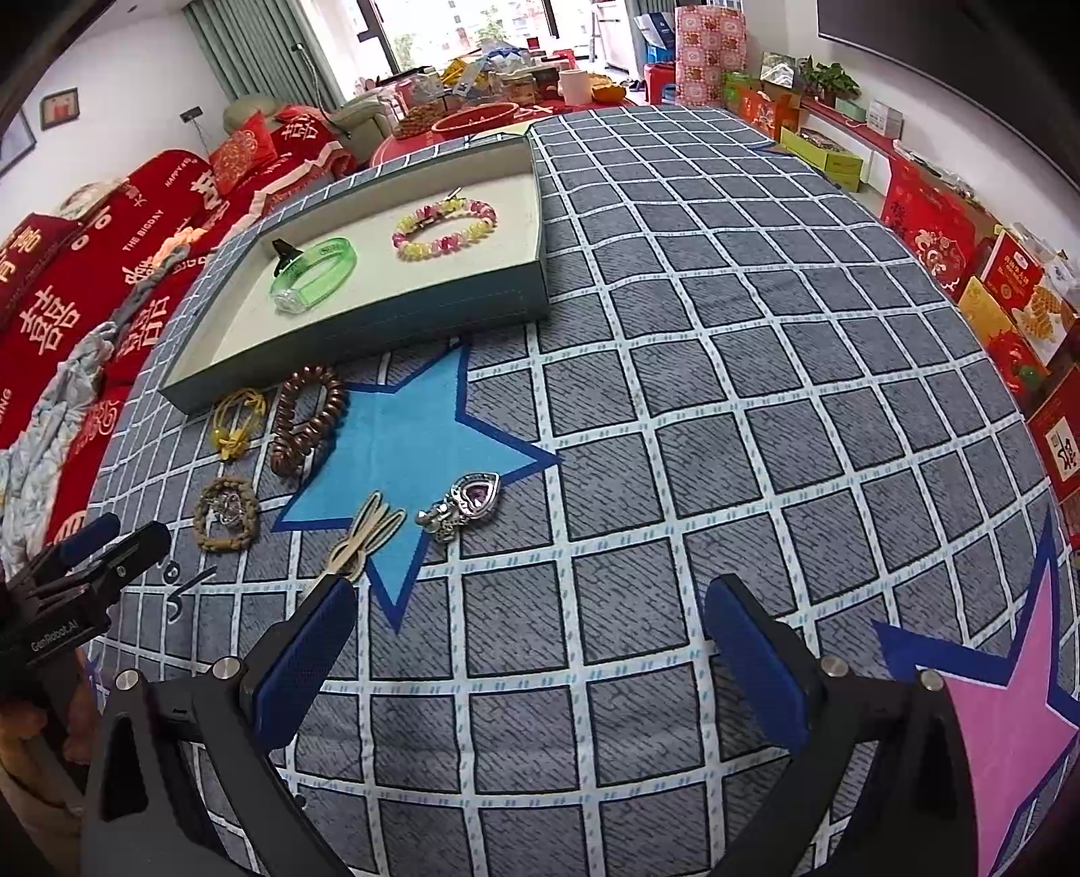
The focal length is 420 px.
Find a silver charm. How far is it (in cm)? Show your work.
Position in the image: (470, 500)
Edge pixels: (430, 533), (499, 476)
Span in pixels = sqrt((499 - 430)^2 + (533 - 476)^2) = 89 px
Physical span: about 3.3 cm
Distance from the camera = focal length * physical span / span in pixels = 420 * 3.3 / 89 = 15.6 cm
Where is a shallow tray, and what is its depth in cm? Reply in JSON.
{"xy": [391, 303], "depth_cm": 17.9}
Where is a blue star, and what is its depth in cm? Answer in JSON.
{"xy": [406, 440], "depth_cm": 17.9}
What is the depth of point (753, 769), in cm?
9.0
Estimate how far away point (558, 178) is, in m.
0.28
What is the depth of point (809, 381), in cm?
15.1
